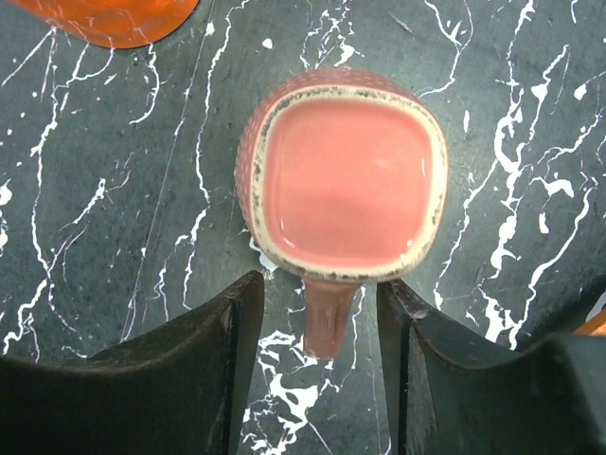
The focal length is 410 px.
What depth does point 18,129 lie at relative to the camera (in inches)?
8.04

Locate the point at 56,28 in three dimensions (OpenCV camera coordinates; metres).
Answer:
(-0.111, -0.089, 0.195)

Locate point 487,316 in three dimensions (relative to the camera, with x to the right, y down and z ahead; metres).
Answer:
(0.102, 0.049, 0.218)

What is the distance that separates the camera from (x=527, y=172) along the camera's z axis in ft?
0.66

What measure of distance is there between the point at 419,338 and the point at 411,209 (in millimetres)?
34

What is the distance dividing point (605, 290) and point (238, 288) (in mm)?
208

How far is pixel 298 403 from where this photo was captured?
23.1cm

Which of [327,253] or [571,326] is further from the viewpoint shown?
[571,326]

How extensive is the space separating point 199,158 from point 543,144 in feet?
0.56

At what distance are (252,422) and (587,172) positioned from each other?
227mm

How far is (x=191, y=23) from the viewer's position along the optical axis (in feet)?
0.63

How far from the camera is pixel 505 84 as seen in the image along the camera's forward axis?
0.19 metres

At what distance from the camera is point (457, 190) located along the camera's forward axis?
0.20 meters

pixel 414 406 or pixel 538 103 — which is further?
pixel 538 103

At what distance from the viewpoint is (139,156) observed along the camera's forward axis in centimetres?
20.5

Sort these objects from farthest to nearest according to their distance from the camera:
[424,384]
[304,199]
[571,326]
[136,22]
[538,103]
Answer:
[571,326] → [538,103] → [136,22] → [304,199] → [424,384]

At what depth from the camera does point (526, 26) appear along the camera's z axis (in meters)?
0.19

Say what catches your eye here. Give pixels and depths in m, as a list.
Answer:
- handle (328,322): 0.135 m
- pink mug (344,180): 0.101 m
